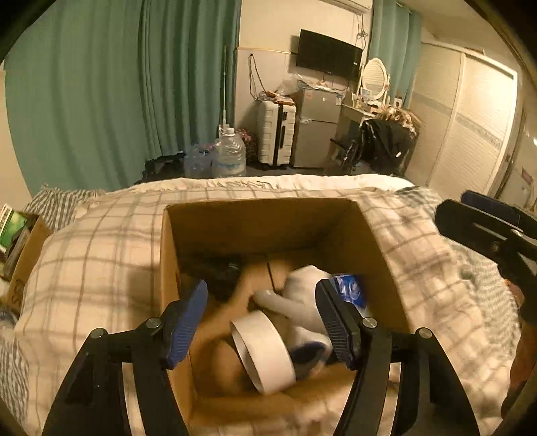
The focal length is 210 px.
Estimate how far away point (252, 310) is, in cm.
23.2
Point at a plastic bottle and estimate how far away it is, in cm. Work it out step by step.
Position in the image: (230, 159)
Endpoints: (215, 152), (245, 151)
Size in pixels = sqrt((245 - 215)^2 + (152 - 151)^2) = 30 px
Physical size ≈ 22.4 cm
Depth = focal length * physical size / size in pixels = 210 * 22.4 / 30 = 156.8 cm
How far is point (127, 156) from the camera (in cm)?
130.3
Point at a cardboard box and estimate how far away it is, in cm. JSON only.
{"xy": [278, 236], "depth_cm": 25.8}
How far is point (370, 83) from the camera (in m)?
1.61
